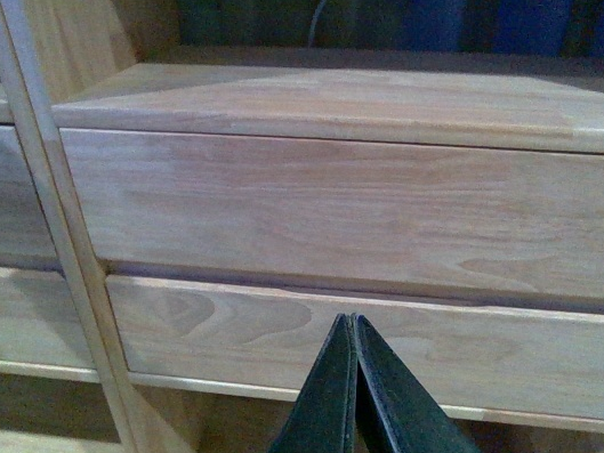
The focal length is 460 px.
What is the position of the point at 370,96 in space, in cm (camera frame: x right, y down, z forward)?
(6.1, -11.6, 40.6)

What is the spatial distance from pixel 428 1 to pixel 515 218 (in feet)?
1.381

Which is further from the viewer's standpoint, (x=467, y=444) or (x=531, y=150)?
(x=531, y=150)

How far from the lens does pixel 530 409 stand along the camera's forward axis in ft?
1.631

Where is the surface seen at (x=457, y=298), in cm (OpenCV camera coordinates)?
(15.2, 7.1, 44.2)

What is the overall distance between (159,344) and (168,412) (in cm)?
26.6

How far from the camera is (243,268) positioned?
0.445 metres

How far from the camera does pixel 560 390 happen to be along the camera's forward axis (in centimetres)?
47.8

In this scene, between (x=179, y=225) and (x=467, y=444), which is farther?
(x=179, y=225)

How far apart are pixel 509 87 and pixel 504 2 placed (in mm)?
279

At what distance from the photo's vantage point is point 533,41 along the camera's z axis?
66.3 cm

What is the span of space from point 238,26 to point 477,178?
49.6 cm

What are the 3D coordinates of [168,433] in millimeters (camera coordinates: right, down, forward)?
(-218, 338, 741)

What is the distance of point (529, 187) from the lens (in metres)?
0.362

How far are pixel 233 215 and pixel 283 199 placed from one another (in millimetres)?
51

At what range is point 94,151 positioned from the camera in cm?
40.0

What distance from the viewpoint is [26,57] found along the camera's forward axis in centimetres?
36.6

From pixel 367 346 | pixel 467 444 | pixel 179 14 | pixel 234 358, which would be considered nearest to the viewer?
pixel 467 444

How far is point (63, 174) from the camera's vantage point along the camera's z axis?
1.372ft

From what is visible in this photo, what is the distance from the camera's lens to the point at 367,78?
18.62 inches

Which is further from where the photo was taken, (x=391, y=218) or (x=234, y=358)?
(x=234, y=358)

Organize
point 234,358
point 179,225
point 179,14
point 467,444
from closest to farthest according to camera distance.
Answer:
1. point 467,444
2. point 179,225
3. point 234,358
4. point 179,14

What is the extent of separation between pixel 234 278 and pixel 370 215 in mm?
160
